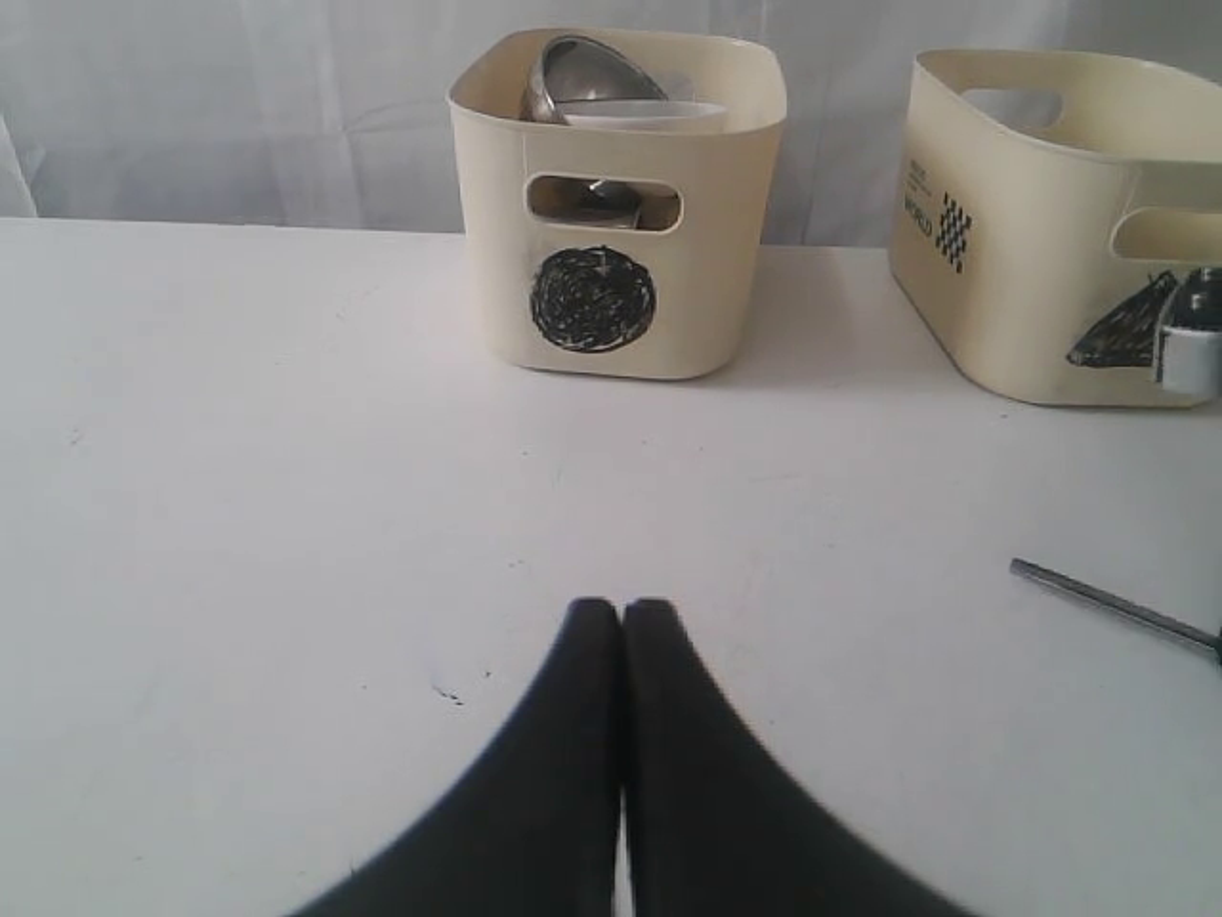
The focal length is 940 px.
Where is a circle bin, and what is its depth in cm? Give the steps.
Position in the image: (642, 300)
Opposite edges: (460, 193), (761, 212)
Size in the image = √((761 - 460)² + (212 - 193)²) = 302 px
Physical size ≈ 18.5 cm
Depth = focal length × physical size / size in the image = 940 × 18.5 / 302 = 57.6 cm
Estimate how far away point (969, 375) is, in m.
0.616
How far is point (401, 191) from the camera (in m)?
0.891
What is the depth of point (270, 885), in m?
0.298
